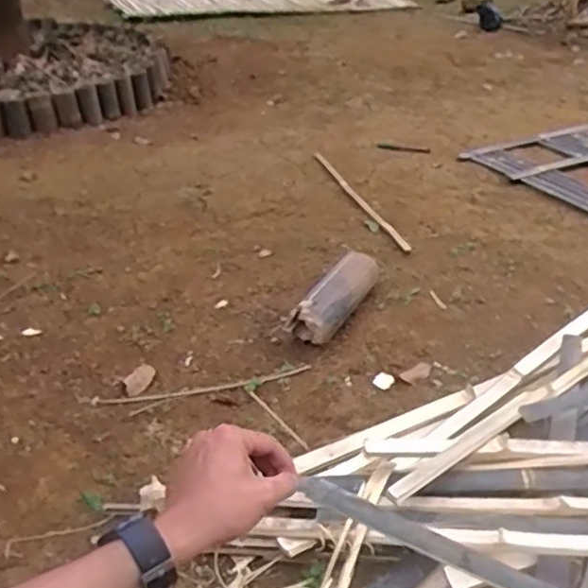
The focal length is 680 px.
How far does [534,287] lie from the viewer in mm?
1810

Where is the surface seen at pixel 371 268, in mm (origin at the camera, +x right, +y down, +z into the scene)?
(199, -65, 1741)

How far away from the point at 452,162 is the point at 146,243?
49.17 inches

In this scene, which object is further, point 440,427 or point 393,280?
point 393,280

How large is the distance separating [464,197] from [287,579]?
1591 millimetres

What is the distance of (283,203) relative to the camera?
2.228m

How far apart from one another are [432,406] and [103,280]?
3.073ft

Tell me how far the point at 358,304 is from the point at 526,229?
75.6 centimetres

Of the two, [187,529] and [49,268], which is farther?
[49,268]

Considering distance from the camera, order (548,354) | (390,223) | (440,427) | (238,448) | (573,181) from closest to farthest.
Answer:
(238,448) → (440,427) → (548,354) → (390,223) → (573,181)

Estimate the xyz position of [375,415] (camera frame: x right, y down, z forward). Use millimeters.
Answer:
(164, 242, 1348)

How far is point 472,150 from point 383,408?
1.613 metres

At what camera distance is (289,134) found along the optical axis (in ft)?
9.287

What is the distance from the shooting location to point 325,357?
4.949 ft

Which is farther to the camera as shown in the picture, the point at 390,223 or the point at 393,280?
the point at 390,223

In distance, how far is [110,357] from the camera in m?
1.529

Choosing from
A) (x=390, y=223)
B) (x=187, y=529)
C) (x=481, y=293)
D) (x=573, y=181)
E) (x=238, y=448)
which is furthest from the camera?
(x=573, y=181)

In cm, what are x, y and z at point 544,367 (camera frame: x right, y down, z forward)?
(52.8, 15.4, 140.5)

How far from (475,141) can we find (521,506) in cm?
207.2

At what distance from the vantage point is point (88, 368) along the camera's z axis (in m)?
1.488

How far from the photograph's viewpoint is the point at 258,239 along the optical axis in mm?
1990

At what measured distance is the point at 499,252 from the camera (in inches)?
76.72

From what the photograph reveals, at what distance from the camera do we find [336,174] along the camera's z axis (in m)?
2.461
